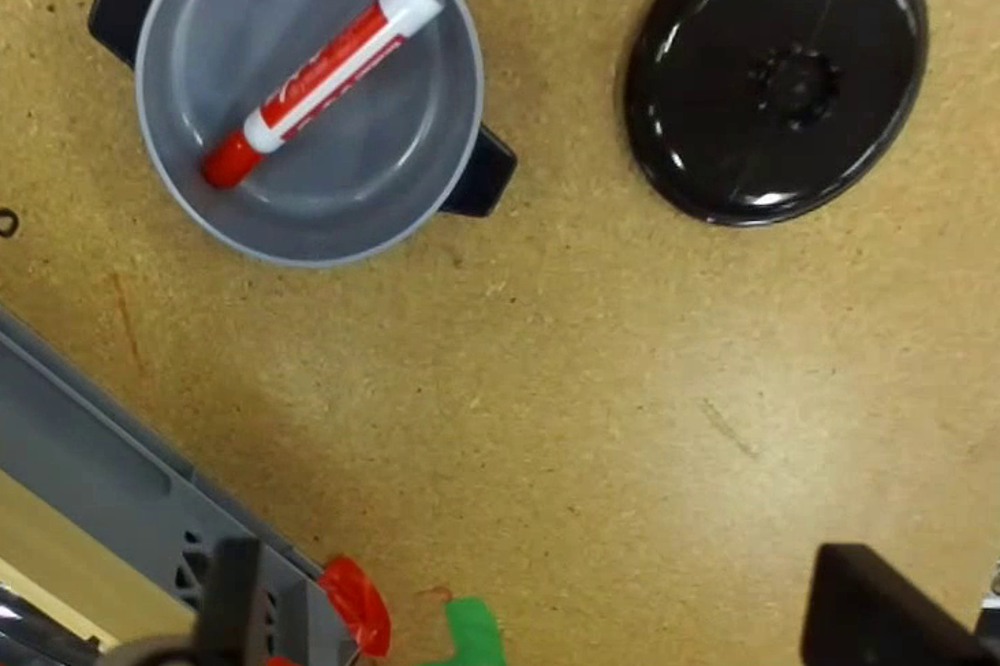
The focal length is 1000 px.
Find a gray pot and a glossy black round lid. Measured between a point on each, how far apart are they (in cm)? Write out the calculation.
Gray pot: at (212, 22), depth: about 39.9 cm
Glossy black round lid: at (776, 59), depth: about 39.6 cm
Offset across the image: about 22.3 cm
Depth offset = 39.9 - 39.6 = 0.3 cm
Straight-line distance = sqrt(offset across the image^2 + depth offset^2) = sqrt(22.3^2 + 0.3^2) = 22.3 cm
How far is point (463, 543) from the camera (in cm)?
53.9
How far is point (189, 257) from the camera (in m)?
0.452
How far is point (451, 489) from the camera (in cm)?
51.9
